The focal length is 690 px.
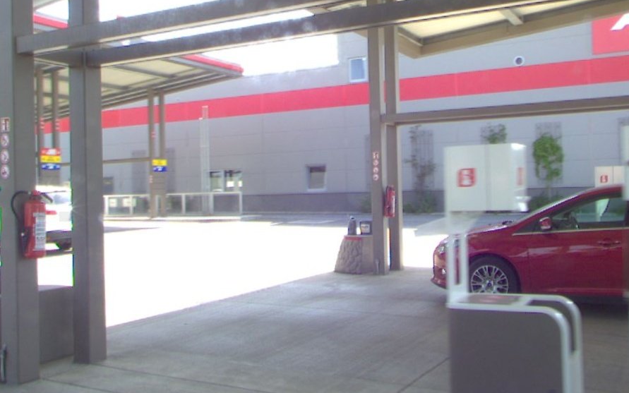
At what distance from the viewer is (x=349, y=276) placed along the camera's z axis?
1141 cm

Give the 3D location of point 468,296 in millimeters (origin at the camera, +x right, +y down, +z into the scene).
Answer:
(1829, 1138, 8268)

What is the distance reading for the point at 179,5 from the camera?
4.42 metres

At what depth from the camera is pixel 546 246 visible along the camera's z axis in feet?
25.7

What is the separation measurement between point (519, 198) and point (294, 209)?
31547 mm

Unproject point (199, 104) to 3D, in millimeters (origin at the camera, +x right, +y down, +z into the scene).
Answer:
(-6355, -4952, 38249)

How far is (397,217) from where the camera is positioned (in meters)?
12.0

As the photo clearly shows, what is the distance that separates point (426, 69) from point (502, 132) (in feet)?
14.9

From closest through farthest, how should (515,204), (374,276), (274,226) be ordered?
(515,204) < (374,276) < (274,226)

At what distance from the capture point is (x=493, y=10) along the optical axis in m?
4.27

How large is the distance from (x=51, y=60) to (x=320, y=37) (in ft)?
7.47

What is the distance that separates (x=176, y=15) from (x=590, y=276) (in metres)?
5.38

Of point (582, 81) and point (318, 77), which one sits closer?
point (582, 81)

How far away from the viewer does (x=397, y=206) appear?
11928mm

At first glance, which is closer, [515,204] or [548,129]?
[515,204]

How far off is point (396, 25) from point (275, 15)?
85 centimetres

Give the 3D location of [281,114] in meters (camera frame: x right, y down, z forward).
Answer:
(-1.71, -4.06, 35.66)

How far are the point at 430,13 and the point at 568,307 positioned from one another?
5.25 meters

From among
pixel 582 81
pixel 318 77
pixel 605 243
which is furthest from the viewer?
pixel 318 77

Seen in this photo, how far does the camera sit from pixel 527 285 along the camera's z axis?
792cm

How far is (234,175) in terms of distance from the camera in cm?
4180

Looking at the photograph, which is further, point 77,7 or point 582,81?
point 582,81

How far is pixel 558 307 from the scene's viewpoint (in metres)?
8.48
